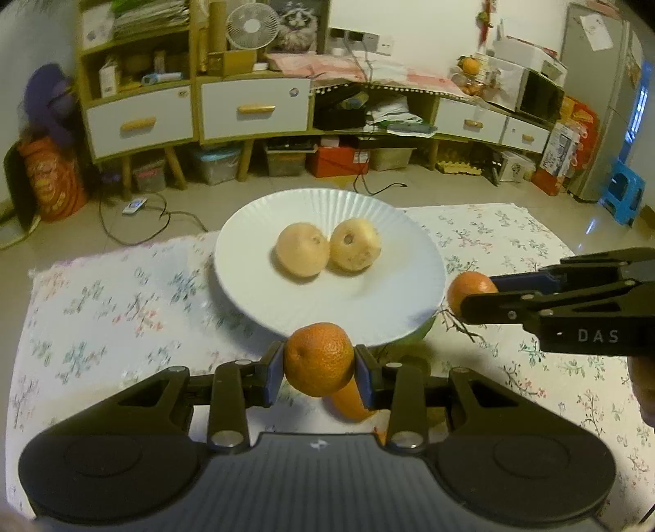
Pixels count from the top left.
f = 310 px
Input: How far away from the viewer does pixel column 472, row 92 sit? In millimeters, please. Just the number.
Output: 1163
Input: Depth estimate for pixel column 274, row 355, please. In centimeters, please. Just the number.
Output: 13.1
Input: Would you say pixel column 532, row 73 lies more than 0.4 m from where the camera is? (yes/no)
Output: Yes.
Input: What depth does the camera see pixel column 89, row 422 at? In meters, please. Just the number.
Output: 0.052
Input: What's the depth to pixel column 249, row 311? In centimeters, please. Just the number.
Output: 21.0
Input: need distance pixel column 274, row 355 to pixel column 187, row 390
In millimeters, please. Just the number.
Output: 48
